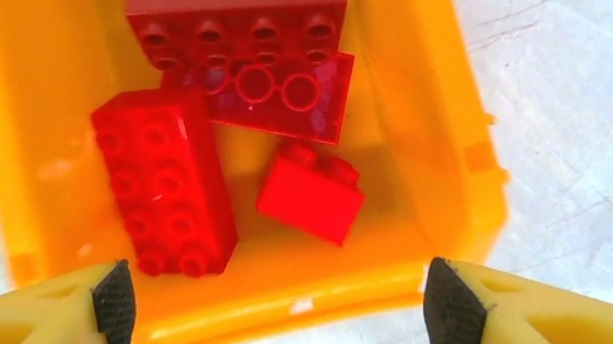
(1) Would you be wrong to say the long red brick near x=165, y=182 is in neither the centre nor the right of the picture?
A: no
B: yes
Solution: A: no
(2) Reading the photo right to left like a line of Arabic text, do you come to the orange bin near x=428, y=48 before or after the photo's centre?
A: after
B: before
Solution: B: before
